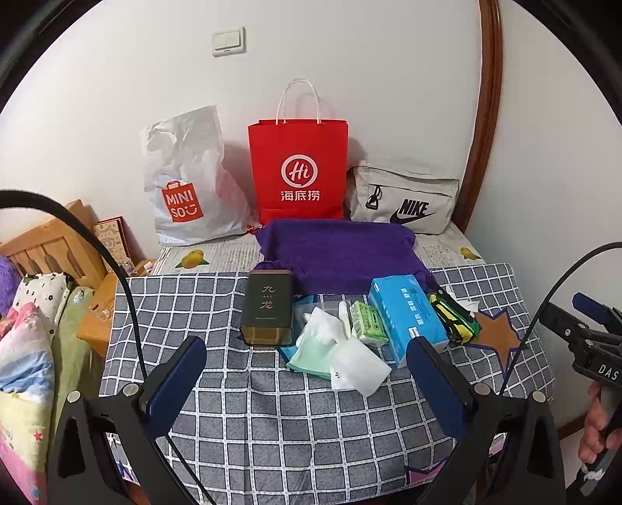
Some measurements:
### I want to know how far the spot at x=376, y=129 is from the camera.
58.9 cm

### how far is it the spot at x=189, y=124 to the spot at x=413, y=441
65.6 cm

### Is the spot at x=406, y=126 or the spot at x=405, y=325 the nearer one?
the spot at x=405, y=325

### Compare the spot at x=413, y=441 with the spot at x=135, y=356: which one is closer to the camera?
the spot at x=413, y=441

### What's the additional depth of the spot at x=189, y=124 compared with the spot at x=379, y=466?
13.4 cm

### What is the direct line distance between the spot at x=379, y=466 and the spot at x=135, y=356?
42.5 cm

